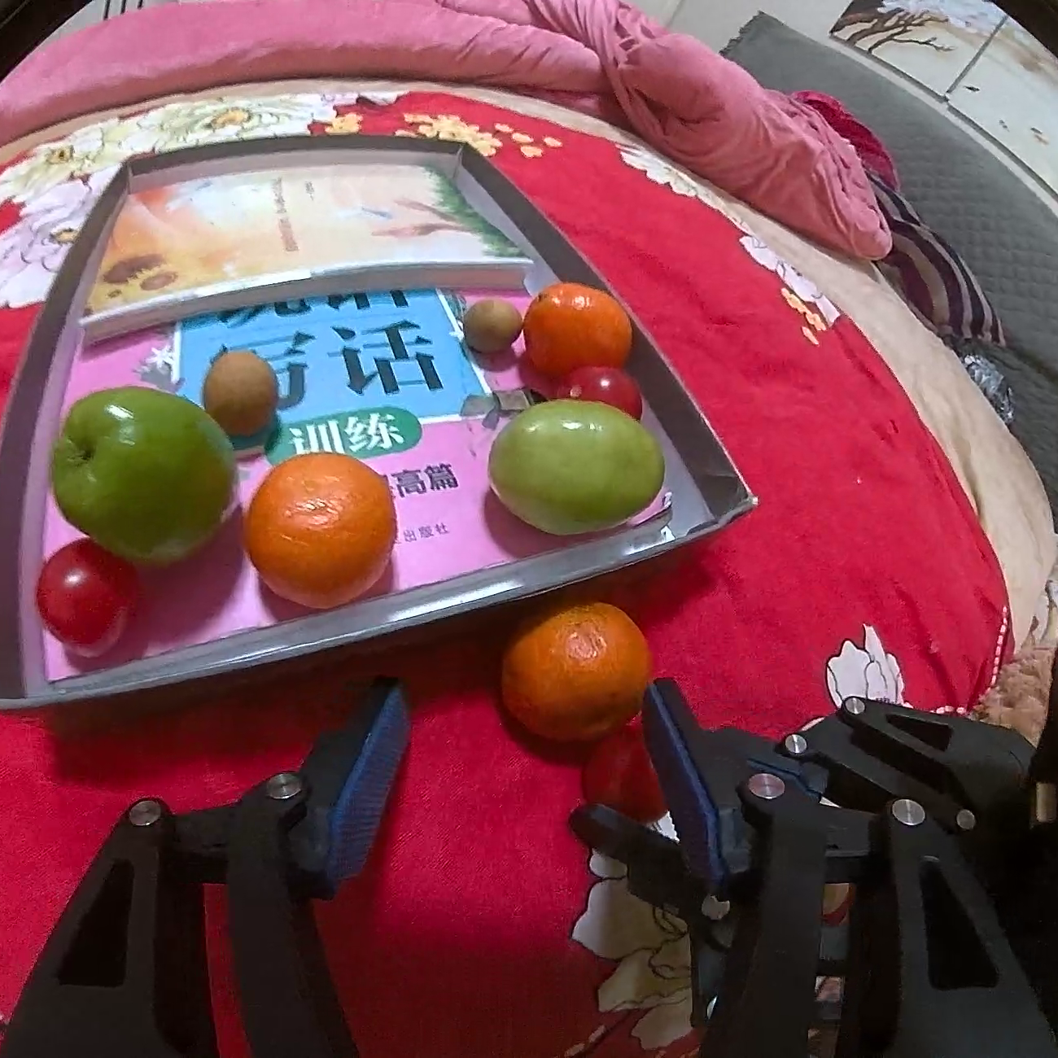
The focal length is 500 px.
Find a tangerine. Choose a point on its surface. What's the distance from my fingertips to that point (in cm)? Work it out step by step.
Where the fingertips would meet: at (530, 688), depth ≈ 13.1 cm
Tangerine: at (576, 668), depth ≈ 11.9 cm
Ahead = object depth - fingertip depth = 11.9 - 13.1 = -1.2 cm
Right of the fingertips ≈ 1.1 cm
Down from the fingertips ≈ -0.8 cm
Straight-line distance = √(ahead² + right² + down²) = √((-1.2)² + 1.1² + (-0.8)²) = 1.8 cm
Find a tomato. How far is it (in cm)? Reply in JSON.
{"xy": [618, 772], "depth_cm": 12.8}
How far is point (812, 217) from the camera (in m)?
0.540
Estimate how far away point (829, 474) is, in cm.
24.1
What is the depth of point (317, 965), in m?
0.045
